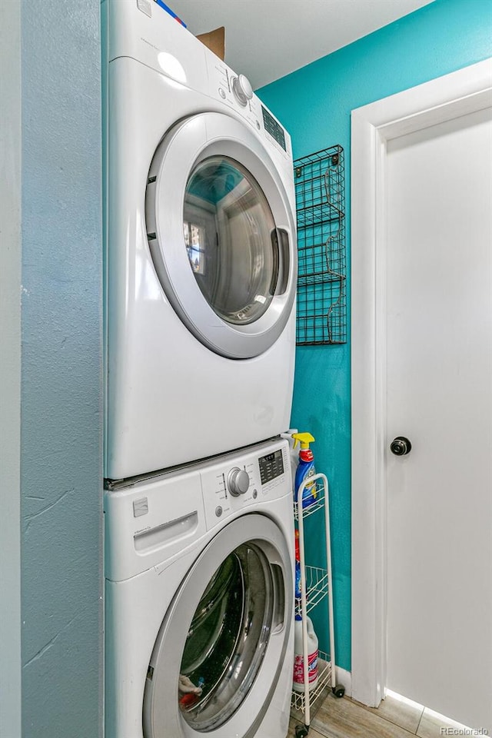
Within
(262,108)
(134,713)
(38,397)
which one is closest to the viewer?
(38,397)

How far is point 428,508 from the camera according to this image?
1.49 meters

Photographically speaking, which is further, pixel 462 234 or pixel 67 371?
pixel 462 234

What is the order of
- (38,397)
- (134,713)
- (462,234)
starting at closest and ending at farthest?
(38,397) < (134,713) < (462,234)

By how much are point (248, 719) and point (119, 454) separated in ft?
2.76

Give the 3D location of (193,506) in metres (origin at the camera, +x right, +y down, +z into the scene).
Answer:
(-0.11, 0.29, 0.88)

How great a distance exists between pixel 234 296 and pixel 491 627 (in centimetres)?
136

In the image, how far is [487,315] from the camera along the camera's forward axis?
1368 millimetres

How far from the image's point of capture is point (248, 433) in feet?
3.54

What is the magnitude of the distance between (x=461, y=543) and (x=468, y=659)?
0.38 meters

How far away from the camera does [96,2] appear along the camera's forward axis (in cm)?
67

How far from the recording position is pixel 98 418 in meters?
0.69

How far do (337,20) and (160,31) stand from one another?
0.94 metres

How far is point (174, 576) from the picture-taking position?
2.69 ft

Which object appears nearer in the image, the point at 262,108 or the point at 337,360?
the point at 262,108

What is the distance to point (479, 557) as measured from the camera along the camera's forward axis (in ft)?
4.54

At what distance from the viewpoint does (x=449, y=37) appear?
4.40 feet

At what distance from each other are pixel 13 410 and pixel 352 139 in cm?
149

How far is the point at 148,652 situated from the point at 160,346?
57 cm

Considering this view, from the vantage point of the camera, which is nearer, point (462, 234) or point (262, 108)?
point (262, 108)

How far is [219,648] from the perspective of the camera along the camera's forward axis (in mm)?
1100

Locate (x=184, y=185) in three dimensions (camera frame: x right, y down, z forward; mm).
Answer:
(-122, -367, 828)

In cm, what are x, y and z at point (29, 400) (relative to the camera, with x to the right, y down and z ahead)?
(-30, 4, 58)
